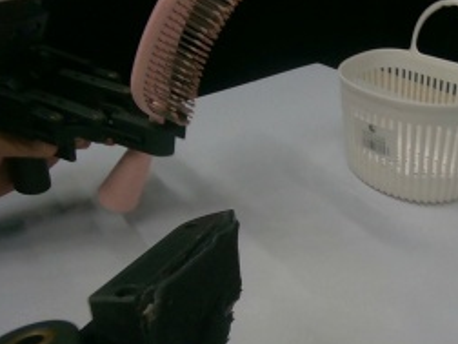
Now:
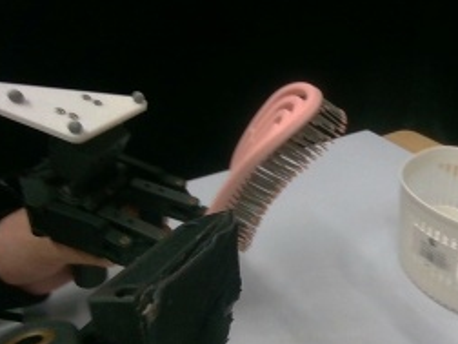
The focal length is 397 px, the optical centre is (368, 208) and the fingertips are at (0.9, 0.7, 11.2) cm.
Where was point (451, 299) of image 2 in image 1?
[396, 186]
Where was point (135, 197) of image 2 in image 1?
[67, 87]
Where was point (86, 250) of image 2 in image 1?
[16, 132]
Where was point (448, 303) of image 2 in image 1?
[393, 191]
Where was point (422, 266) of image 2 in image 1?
[366, 158]
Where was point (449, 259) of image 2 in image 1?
[389, 142]
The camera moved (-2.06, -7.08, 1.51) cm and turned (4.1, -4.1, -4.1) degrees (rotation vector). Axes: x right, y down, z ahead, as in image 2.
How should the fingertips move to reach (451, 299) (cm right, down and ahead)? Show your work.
Match in image 1: (396, 186)
Lens distortion: small
Without the rotation = (396, 186) rotated by (-4.1, 4.1, 4.1) degrees = (425, 217)
Parallax in y = 217 - 299 = -82 px
Pixels from centre = 217 - 208 = 9 px
Depth = (focal length * move down - pixels from centre * move ahead) / parallax = (397 * (-7.08) - 9 * 1.51) / (-82) = (-2810.76 - 13.59) / (-82) = -2824.35 / (-82) = 34.4 cm
Right of the camera = (x - centre x) * depth / focal length = (451 - 368) * 34.4 / 397 = 7.2 cm
Down from the camera = (y - centre y) * depth / focal length = (299 - 208) * 34.4 / 397 = 7.9 cm
From the fingertips = (right, down, depth) - fingertips = (7.2, 7.9, 34.4) - (0.9, 0.7, 11.2) = (6.3, 7.2, 23.2) cm
Between the fingers? no
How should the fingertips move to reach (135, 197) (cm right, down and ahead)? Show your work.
Match in image 1: (67, 87)
Lens distortion: small
Without the rotation = (67, 87) rotated by (-4.1, 4.1, 4.1) degrees = (122, 104)
Parallax in y = 104 - 197 = -93 px
Pixels from centre = 104 - 208 = -104 px
Depth = (focal length * move down - pixels from centre * move ahead) / parallax = (397 * (-7.08) - (-104) * 1.51) / (-93) = (-2810.76 - (-157.04)) / (-93) = -2653.72 / (-93) = 28.5 cm
Right of the camera: about -16.9 cm
Down from the camera: about -0.8 cm
From the fingertips = (right, down, depth) - fingertips = (-16.9, -0.8, 28.5) - (0.9, 0.7, 11.2) = (-17.8, -1.5, 17.3) cm
Between the fingers? no
